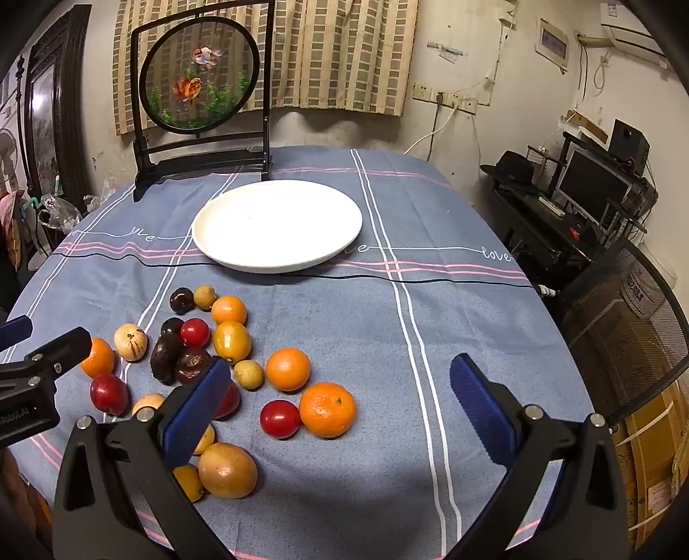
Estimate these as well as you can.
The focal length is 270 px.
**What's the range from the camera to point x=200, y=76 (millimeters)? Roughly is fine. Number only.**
392

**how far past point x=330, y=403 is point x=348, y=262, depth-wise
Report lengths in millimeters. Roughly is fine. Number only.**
167

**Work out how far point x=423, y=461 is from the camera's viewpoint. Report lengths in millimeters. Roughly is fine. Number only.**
174

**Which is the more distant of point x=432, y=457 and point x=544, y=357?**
point x=544, y=357

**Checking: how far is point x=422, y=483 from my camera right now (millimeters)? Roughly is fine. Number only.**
159

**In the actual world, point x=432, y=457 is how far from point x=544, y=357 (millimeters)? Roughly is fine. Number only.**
191

